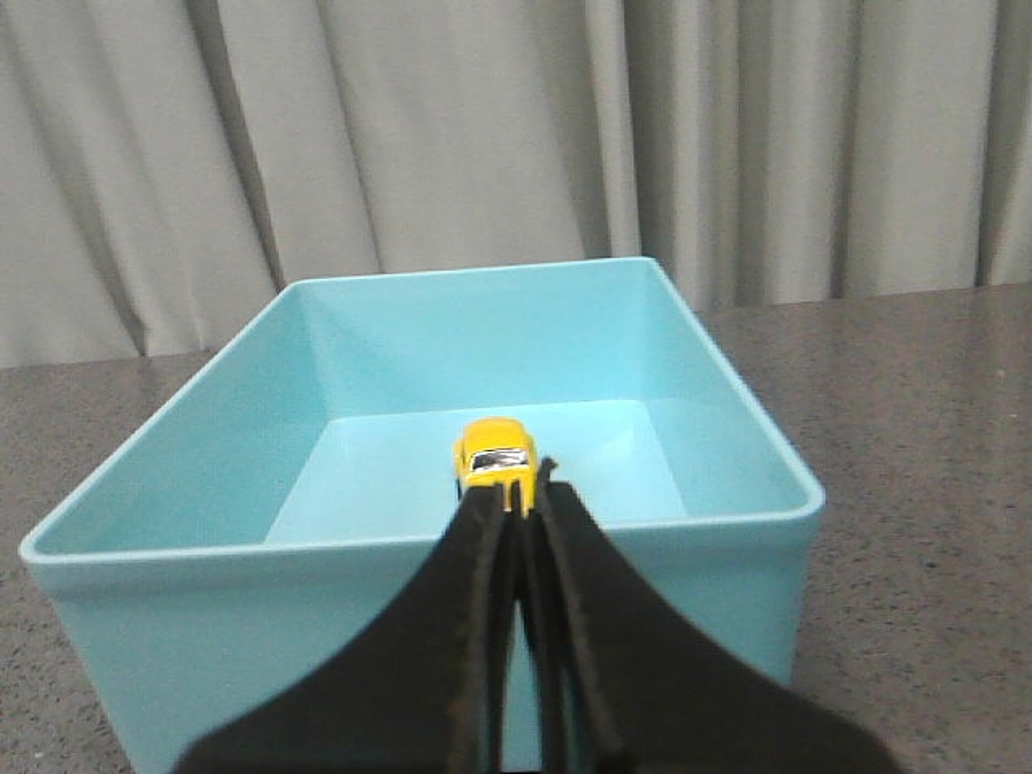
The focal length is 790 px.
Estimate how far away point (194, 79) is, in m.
0.634
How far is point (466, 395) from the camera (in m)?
0.546
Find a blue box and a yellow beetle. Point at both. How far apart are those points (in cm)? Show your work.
Blue box: pixel (278, 500), depth ≈ 43.5 cm
Yellow beetle: pixel (495, 452), depth ≈ 40.7 cm
Offset in the image plane ≈ 12.4 cm
Depth offset = 43.5 - 40.7 = 2.8 cm
Total distance = √(offset in the image plane² + depth offset²) = √(12.4² + 2.8²) = 12.7 cm
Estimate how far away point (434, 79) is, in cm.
65.7
